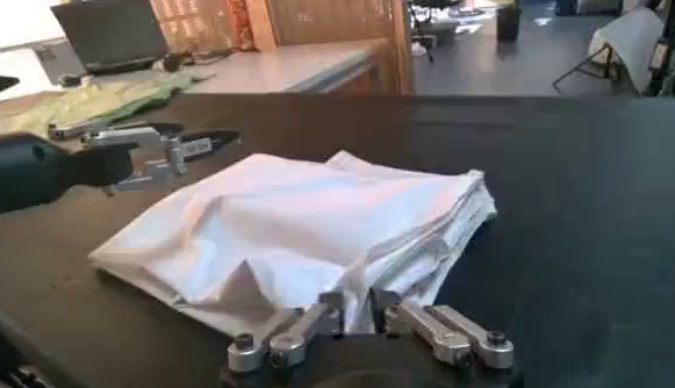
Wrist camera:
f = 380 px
> Say the depth of the spot at pixel (617, 325).
About 21.3 cm
> Tell me the distance from the viewpoint to the spot at pixel (136, 296).
About 30.5 cm
> Report the depth value at the spot at pixel (579, 71).
About 326.7 cm
> Need depth of the spot at pixel (56, 364) from the camera.
About 25.7 cm
> How long would a straight line from the spot at pixel (188, 291) to the spot at pixel (373, 260) be?
About 13.8 cm
